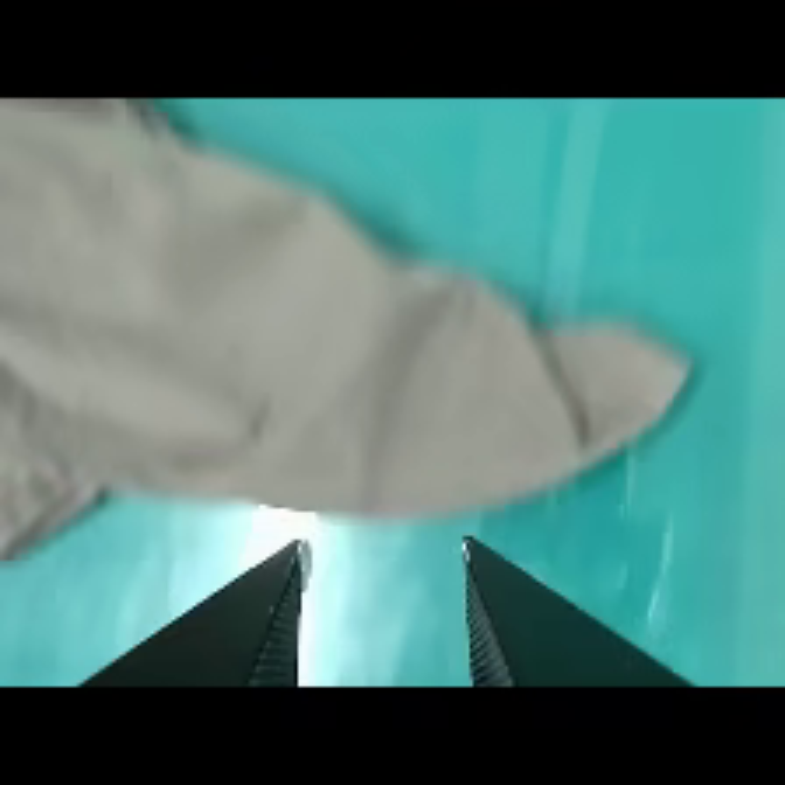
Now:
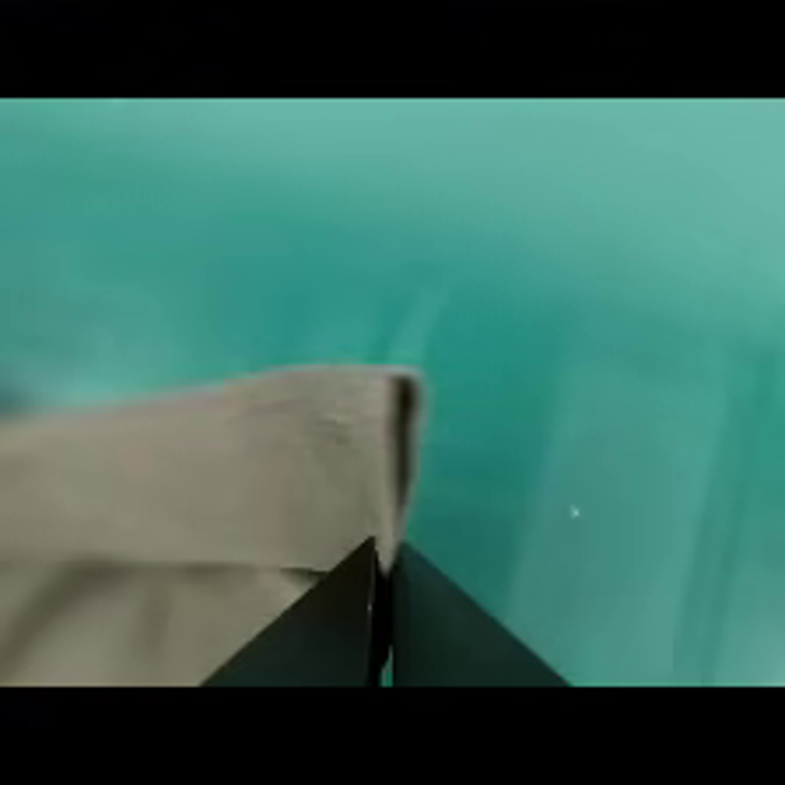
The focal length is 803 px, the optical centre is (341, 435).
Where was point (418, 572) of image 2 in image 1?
on the gripper
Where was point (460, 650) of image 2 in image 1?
on the gripper
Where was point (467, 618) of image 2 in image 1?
on the gripper
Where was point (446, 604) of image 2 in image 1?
on the gripper
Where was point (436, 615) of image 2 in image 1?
on the gripper
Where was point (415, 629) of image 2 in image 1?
on the gripper
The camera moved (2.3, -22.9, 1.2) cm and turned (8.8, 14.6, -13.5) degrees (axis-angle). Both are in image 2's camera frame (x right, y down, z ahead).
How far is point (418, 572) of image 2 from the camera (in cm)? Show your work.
In image 1: it moves with the camera, so can't triangulate
Estimated depth ≈ 14.7 cm
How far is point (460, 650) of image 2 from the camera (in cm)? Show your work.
In image 1: it moves with the camera, so can't triangulate
Estimated depth ≈ 11.6 cm
